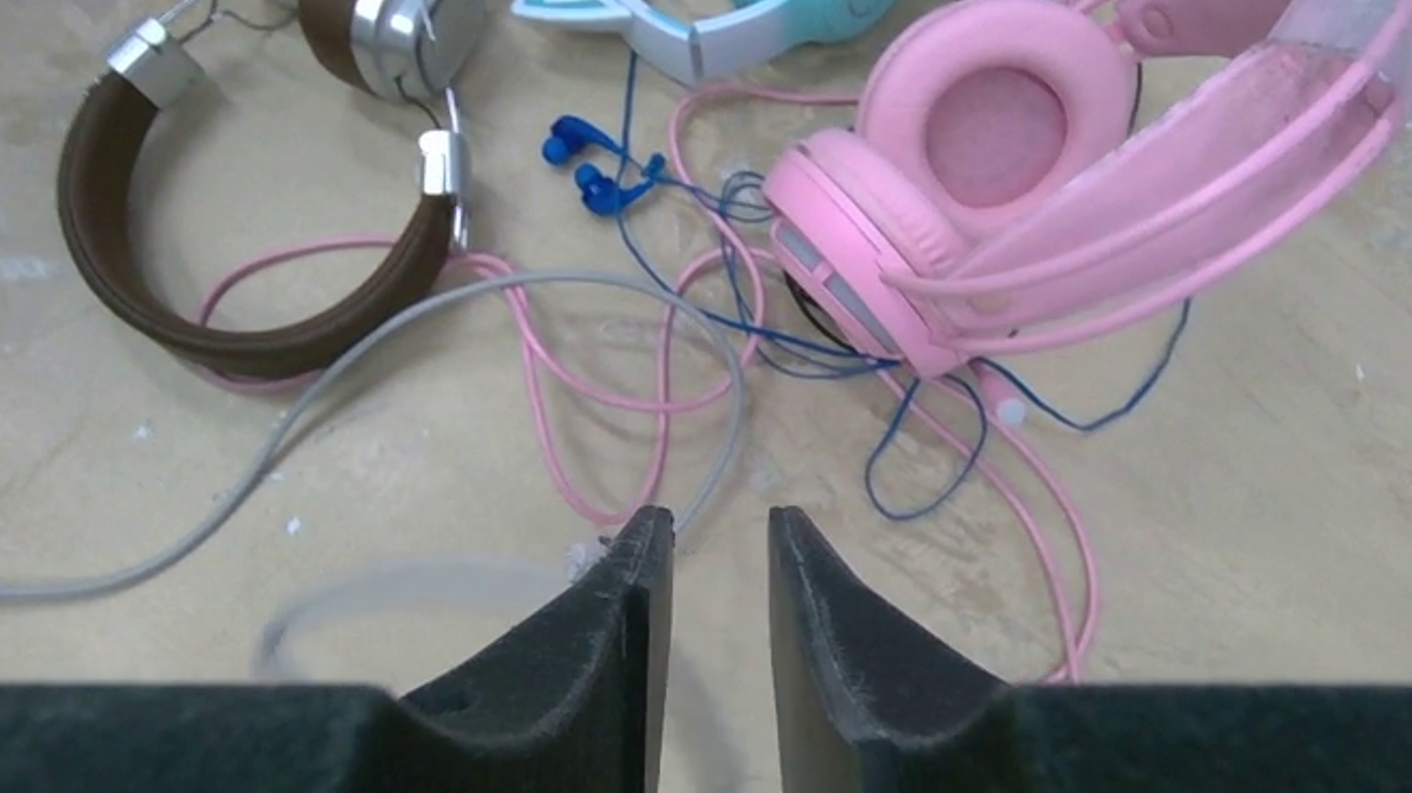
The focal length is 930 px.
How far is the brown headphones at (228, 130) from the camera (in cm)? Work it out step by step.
Actual size ≈ 14.9 cm
Edge pixels: (75, 118), (466, 150)
Size in the image = √((466 − 75)² + (150 − 118)²) = 392 px
Distance from the camera = focal length × actual size / size in the image = 930 × 14.9 / 392 = 35.3 cm
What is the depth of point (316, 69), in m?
0.409
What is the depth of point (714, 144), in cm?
41.9
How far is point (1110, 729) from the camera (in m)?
0.033
